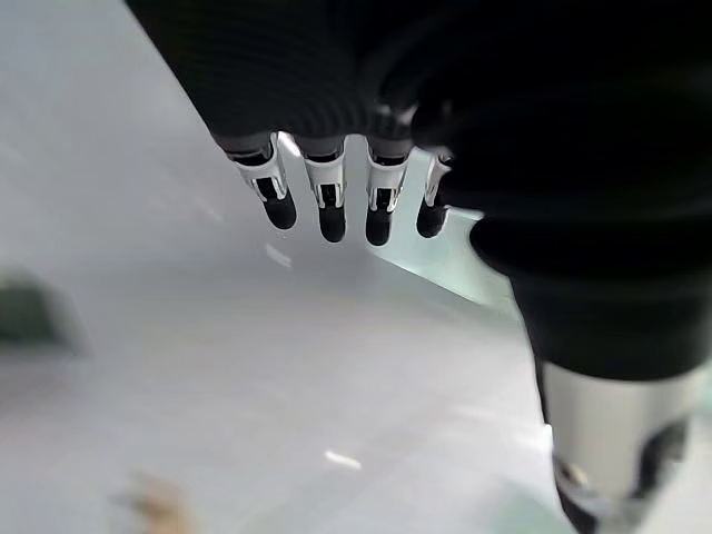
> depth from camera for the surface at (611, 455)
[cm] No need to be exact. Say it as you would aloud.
Thirteen centimetres.
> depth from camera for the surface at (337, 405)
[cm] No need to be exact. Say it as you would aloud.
Eighty centimetres.
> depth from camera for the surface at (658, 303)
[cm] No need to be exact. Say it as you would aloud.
Ten centimetres.
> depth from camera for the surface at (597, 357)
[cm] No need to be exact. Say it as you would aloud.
Eight centimetres.
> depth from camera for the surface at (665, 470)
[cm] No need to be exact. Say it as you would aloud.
Thirteen centimetres.
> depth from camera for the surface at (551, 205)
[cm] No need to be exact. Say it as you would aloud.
Nine centimetres.
